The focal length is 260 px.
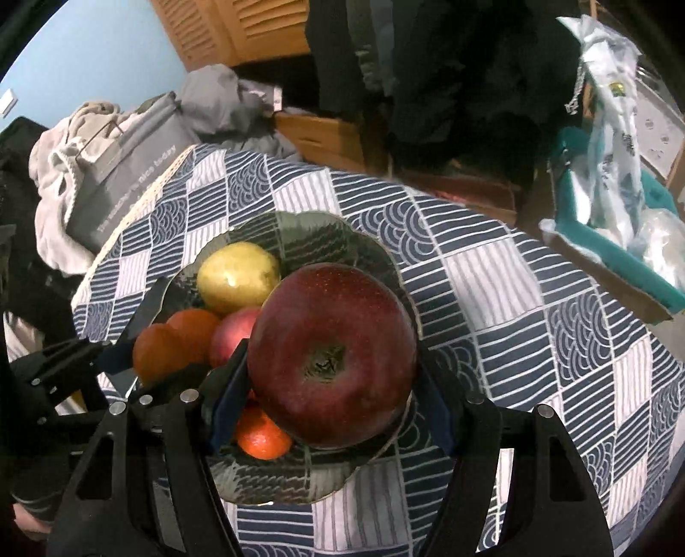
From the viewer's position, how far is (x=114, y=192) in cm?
35.6

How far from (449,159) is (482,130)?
0.749 ft

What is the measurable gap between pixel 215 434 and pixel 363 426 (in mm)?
50

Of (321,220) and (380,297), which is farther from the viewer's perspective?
(321,220)

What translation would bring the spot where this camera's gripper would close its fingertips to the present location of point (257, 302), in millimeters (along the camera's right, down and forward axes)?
(-61, -16, 78)

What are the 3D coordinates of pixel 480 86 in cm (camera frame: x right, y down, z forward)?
(25.0, -31.8, 30.2)

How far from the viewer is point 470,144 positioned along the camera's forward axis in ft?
1.486

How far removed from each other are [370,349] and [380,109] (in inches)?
19.32

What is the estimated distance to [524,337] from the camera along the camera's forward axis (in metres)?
0.161

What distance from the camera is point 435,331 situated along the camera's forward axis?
18.6 cm

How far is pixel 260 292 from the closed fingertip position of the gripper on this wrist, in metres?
0.099

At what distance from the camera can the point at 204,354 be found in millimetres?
178

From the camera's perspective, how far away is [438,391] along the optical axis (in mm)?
78

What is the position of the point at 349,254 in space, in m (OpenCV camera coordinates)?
(0.016, -0.020, 0.236)

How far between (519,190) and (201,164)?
64.6 centimetres

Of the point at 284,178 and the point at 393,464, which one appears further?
the point at 284,178

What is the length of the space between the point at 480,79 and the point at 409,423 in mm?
486

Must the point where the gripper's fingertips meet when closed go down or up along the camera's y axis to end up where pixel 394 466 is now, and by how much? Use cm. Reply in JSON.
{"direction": "down", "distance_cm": 9.0}

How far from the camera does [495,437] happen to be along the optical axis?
5.3cm

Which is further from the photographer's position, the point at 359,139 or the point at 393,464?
the point at 359,139

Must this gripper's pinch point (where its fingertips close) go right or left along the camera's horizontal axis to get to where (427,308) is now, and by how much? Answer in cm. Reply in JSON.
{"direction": "right", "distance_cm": 7.4}

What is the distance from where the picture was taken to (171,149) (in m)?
0.413

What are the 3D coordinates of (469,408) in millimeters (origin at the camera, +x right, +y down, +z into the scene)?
(43, 41, 67)

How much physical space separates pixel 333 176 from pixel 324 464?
0.278 metres

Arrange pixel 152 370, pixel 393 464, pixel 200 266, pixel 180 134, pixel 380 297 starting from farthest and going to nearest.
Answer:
1. pixel 180 134
2. pixel 200 266
3. pixel 393 464
4. pixel 152 370
5. pixel 380 297

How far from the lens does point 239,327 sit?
16.2 cm

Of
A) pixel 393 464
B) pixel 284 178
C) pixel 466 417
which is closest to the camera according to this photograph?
pixel 466 417
